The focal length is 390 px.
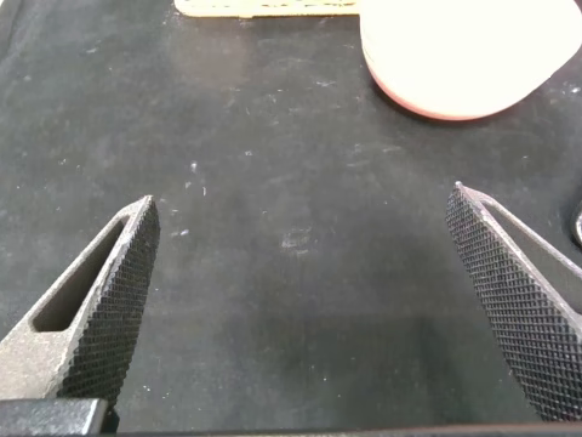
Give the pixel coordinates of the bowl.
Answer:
(474, 55)

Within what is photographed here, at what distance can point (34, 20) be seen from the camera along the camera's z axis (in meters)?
0.365

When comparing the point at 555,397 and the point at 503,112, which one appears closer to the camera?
the point at 555,397

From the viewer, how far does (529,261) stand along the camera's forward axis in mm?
92

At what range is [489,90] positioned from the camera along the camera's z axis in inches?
10.20

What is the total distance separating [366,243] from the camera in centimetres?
25.0

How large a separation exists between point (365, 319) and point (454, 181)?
4.82 inches

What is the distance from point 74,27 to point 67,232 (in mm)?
233

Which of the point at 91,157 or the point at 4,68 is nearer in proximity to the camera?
the point at 91,157

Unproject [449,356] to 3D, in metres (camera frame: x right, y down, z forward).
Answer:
(0.085, 0.074, 0.216)

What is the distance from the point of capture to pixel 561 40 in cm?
25.8

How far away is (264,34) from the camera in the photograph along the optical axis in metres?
0.359

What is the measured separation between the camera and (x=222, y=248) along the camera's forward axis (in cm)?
24.3

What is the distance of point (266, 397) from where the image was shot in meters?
0.200

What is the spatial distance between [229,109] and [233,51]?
2.89 inches

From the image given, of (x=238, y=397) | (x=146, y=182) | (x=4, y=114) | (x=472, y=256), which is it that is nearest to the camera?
(x=472, y=256)

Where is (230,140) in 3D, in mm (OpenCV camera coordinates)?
(-45, -58, 290)

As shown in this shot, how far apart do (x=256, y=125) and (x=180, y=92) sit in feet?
0.246
